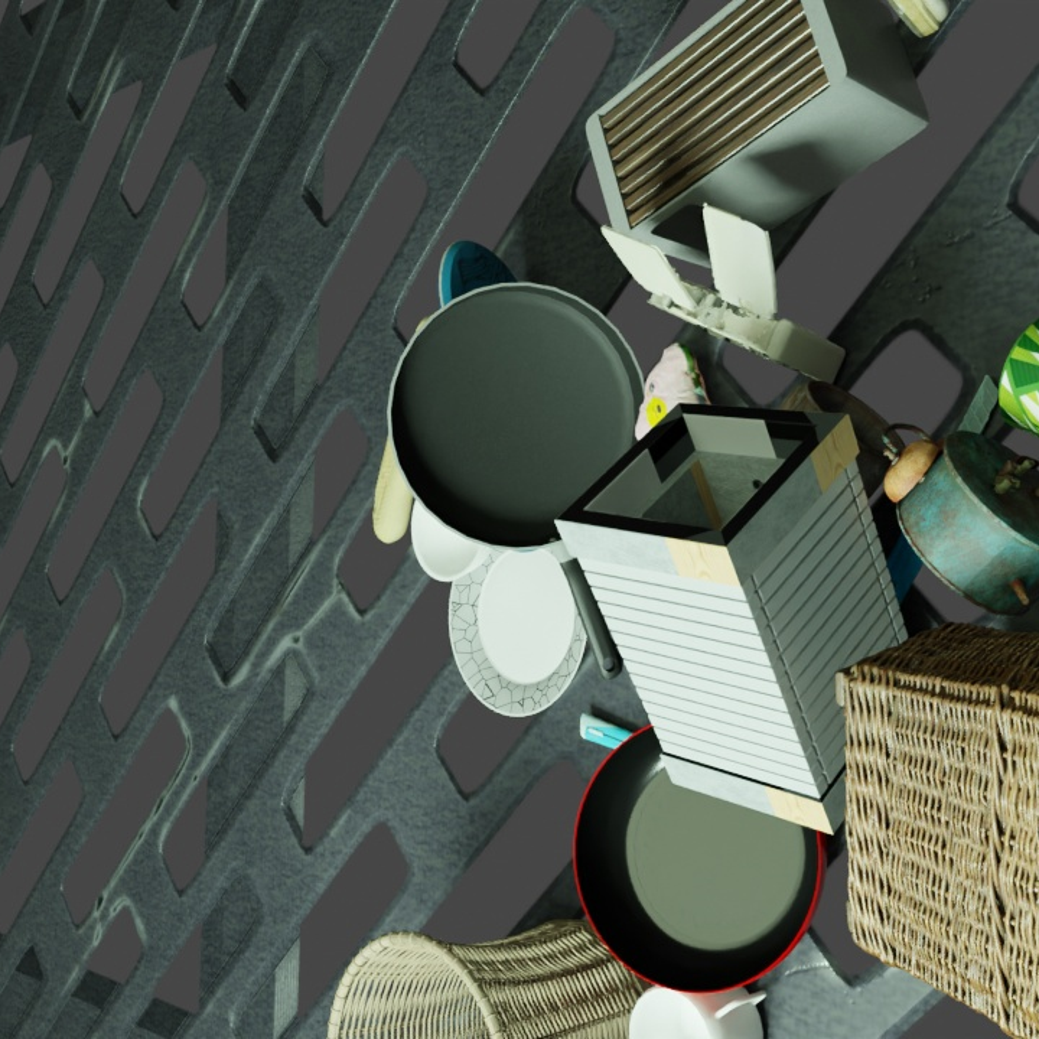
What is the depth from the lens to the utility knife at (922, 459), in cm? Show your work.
Edge pixels: (989, 377), (896, 592)
Physical span parallel to the image plane: about 17.2 cm
Span in pixels = sqrt((989 - 896)^2 + (592 - 377)^2) = 234 px
Focal length: about 1320 px
Distance = focal length * physical span / span in pixels = 1320 * 17.2 / 234 = 97.0 cm
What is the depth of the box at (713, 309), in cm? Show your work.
Edge pixels: (601, 232), (842, 349)
Physical span parallel to the image plane: about 20.4 cm
Span in pixels = sqrt((842 - 601)^2 + (349 - 232)^2) = 268 px
Distance = focal length * physical span / span in pixels = 1320 * 20.4 / 268 = 100.5 cm
